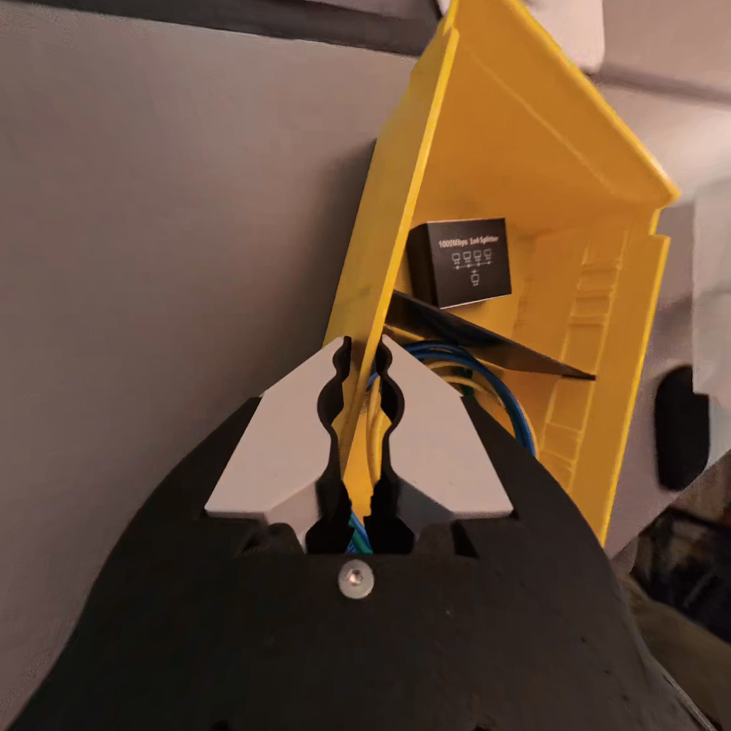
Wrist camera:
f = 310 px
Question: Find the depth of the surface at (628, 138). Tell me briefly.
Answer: The range from the camera to the surface at (628, 138) is 19.3 cm.

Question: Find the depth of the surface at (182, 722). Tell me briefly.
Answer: The range from the camera to the surface at (182, 722) is 3.8 cm.

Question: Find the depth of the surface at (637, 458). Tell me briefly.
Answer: The range from the camera to the surface at (637, 458) is 43.4 cm.

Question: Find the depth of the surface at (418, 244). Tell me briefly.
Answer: The range from the camera to the surface at (418, 244) is 22.5 cm.

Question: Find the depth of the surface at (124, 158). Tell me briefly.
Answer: The range from the camera to the surface at (124, 158) is 16.4 cm.

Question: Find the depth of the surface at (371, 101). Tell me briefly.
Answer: The range from the camera to the surface at (371, 101) is 22.4 cm.

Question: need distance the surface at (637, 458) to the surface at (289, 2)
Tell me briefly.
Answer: The surface at (289, 2) lies at a distance from the surface at (637, 458) of about 61.4 cm.

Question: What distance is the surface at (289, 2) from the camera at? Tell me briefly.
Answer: From the lens, the surface at (289, 2) is about 19.6 cm away.

